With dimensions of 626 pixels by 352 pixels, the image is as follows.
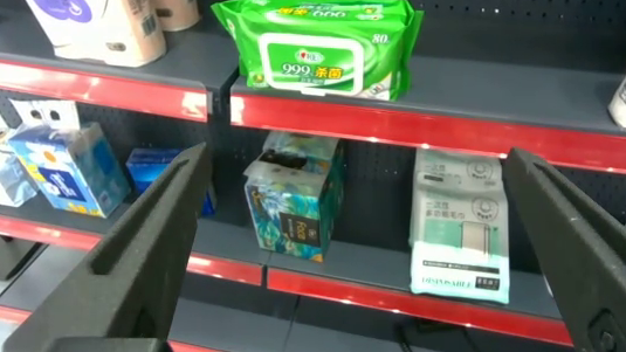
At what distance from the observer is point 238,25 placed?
41.4cm

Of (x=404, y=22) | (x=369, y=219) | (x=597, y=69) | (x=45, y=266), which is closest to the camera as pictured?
(x=404, y=22)

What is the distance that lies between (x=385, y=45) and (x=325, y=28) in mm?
63

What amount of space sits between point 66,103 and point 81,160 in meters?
0.108

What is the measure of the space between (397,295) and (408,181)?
281mm

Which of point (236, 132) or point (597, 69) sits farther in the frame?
point (236, 132)

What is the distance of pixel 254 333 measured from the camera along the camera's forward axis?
0.973m

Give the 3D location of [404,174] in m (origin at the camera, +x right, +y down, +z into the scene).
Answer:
(0.206, -0.002, 0.858)

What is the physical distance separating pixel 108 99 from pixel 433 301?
594mm

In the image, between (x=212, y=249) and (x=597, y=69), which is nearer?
(x=597, y=69)

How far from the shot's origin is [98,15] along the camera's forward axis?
1.525 ft

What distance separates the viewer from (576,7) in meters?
0.565

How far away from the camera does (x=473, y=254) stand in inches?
26.48

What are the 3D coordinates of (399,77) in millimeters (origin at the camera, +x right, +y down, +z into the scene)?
(99, -112, 434)

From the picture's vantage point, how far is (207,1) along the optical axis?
687mm

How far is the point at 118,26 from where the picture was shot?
47.3cm

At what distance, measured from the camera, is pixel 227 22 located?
0.425 m
